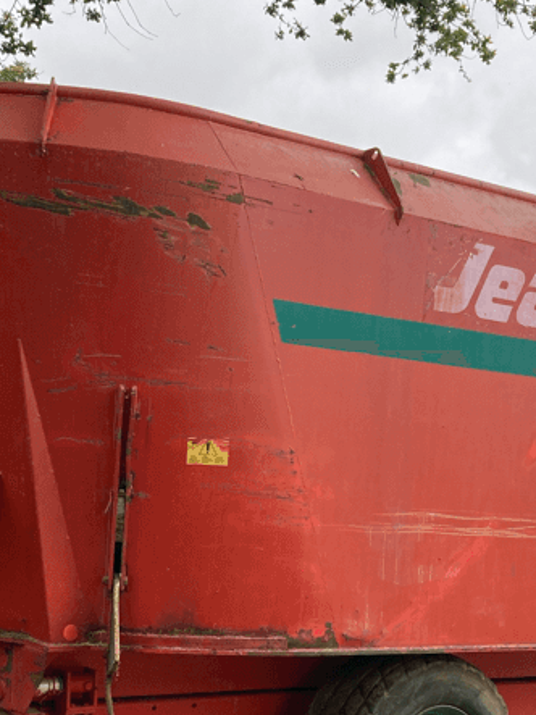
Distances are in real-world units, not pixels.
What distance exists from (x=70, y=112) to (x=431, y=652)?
2.48 metres

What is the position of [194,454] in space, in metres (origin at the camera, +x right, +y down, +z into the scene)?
(-0.25, 0.34, 3.89)

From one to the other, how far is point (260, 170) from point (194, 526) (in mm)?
1307

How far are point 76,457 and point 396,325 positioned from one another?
1321 mm

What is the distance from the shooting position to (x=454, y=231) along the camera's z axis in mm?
4443

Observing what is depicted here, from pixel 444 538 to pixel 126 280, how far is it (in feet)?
5.35

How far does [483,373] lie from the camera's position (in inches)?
177

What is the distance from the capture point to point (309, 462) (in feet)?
13.4

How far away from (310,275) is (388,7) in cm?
488

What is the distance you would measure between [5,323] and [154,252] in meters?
0.56

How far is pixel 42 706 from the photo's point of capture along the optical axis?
154 inches

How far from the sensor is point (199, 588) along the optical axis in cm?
389

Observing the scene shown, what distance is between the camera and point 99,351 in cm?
387

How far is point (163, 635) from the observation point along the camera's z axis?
385 cm

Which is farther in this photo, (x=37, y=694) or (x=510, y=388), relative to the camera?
(x=510, y=388)

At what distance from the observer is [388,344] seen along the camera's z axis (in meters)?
4.26

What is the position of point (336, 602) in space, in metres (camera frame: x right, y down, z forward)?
(0.26, 0.93, 4.10)

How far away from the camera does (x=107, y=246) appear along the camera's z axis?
3.88 m

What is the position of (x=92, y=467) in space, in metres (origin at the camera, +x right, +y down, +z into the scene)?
(-0.60, 0.38, 3.83)
